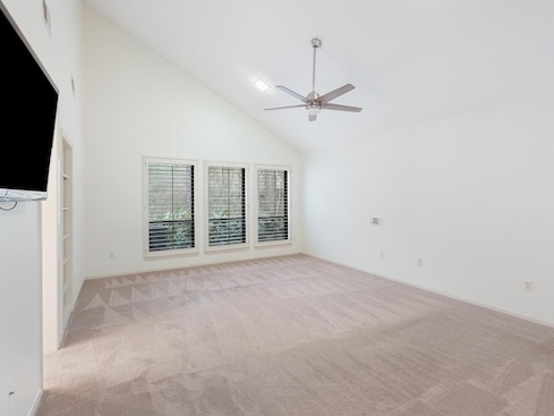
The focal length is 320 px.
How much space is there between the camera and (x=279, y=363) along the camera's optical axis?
2816 mm

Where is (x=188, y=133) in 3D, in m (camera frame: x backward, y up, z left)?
(-6.36, 1.49, 1.73)

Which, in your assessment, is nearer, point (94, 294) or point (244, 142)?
point (94, 294)

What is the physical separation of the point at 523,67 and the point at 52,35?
185 inches

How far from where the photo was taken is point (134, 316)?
3945mm

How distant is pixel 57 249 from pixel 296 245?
534 centimetres

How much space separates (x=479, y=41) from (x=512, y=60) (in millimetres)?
468

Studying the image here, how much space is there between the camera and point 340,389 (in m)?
2.42

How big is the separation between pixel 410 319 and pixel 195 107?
5340mm

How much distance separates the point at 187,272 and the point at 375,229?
356cm

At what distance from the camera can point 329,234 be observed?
22.9 feet

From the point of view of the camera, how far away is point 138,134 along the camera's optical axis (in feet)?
19.4

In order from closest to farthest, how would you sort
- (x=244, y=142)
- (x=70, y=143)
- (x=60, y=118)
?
(x=60, y=118)
(x=70, y=143)
(x=244, y=142)

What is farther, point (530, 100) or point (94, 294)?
point (94, 294)

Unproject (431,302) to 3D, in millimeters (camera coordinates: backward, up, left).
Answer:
(-4305, -1286, -2124)

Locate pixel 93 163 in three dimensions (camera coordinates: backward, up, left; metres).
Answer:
(-5.64, 0.77, 3.13)

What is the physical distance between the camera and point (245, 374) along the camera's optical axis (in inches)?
104

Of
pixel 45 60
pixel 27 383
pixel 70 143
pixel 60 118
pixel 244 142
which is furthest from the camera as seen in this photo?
pixel 244 142

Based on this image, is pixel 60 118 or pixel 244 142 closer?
pixel 60 118

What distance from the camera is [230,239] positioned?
22.7ft

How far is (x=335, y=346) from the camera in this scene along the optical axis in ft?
10.1

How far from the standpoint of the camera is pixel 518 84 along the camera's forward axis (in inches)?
136

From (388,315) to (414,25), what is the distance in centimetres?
325
